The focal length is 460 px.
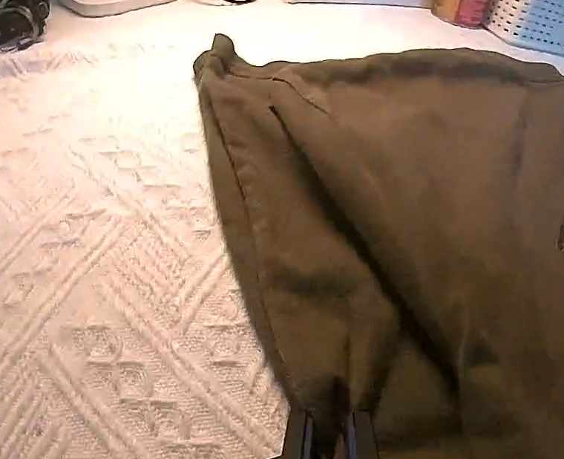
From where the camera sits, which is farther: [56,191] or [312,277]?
[56,191]

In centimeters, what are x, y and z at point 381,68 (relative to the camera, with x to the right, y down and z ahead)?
(5.6, -9.8, 25.8)

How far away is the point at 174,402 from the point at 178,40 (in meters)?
0.26

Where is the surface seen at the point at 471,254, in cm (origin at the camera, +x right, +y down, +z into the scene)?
(7.0, 0.8, 15.9)

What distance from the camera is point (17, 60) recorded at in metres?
0.25

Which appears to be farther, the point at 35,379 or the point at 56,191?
the point at 56,191

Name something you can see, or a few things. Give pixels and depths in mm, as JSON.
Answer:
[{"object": "brown shirt", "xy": [451, 235], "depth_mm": 163}, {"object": "white counter", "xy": [59, 281], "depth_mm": 149}]

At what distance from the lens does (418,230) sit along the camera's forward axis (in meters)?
0.16

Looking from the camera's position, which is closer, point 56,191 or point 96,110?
point 56,191

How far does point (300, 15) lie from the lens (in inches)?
14.28

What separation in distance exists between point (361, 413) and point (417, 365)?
0.097ft

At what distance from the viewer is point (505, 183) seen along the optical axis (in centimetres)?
20.0

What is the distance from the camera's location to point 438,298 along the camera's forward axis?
5.44 inches

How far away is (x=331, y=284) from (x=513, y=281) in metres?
0.07

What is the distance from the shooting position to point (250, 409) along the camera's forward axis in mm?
125

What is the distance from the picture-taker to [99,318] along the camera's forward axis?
5.53 inches

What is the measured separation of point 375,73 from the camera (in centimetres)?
25.6

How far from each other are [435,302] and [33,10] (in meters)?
0.33
